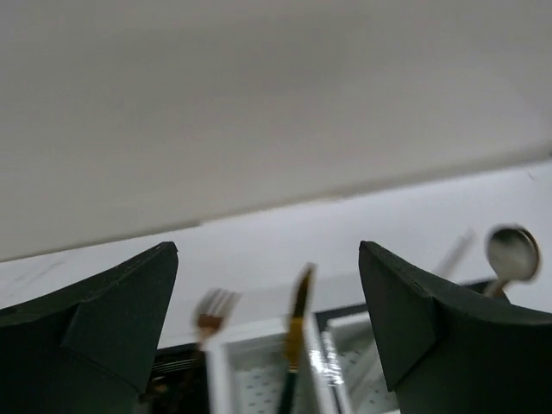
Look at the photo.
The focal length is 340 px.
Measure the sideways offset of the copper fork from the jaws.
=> Left 5.0 cm.
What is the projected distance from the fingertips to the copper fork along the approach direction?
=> 3.2 cm.
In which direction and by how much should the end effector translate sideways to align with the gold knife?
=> Right 2.3 cm.
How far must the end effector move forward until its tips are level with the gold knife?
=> 2.3 cm.
